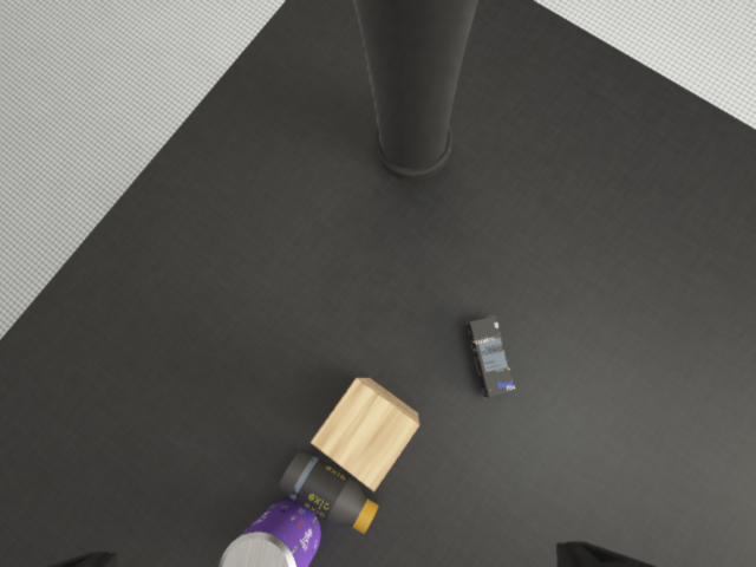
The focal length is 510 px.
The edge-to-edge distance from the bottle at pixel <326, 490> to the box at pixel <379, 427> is 0.029 m.
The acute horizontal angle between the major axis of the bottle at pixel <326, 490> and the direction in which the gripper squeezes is 31°.
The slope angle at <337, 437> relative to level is 0°.
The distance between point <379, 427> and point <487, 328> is 0.174 m.
